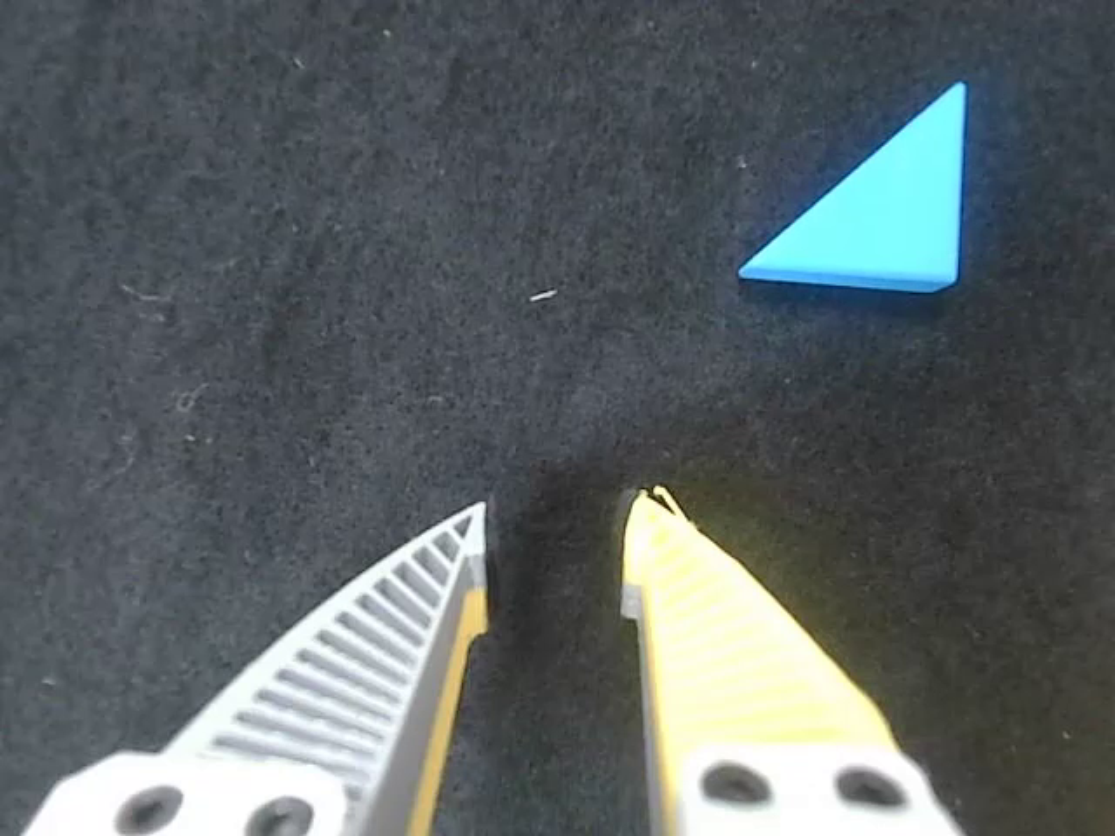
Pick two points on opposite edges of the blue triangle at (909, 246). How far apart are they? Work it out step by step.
True size ≈ 2.4 cm
Opposite edges: (848, 175), (946, 288)
Size in the image = √((946 - 848)² + (288 - 175)²) = 150 px
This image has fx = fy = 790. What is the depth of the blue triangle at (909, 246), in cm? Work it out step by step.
Depth = focal length · true size / size in the image = 790 · 2.4 / 150 = 12.6 cm
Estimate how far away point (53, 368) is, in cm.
13.2
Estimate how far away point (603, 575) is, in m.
0.135
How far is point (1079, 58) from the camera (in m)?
0.137
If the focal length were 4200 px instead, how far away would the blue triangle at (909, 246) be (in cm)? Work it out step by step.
Depth = focal length · true size / size in the image = 4200 · 2.4 / 150 = 67.2 cm
